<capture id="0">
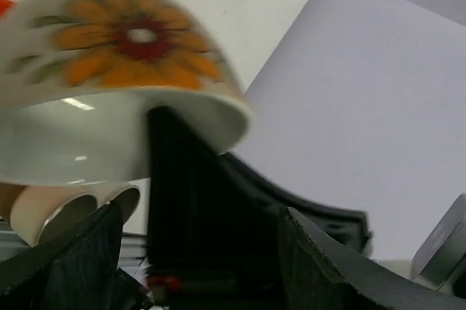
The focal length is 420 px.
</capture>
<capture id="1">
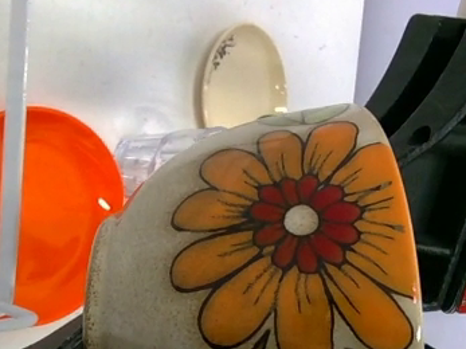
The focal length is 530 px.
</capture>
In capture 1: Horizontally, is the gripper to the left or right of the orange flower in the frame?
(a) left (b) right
(a) left
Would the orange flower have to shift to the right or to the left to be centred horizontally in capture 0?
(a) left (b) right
(b) right
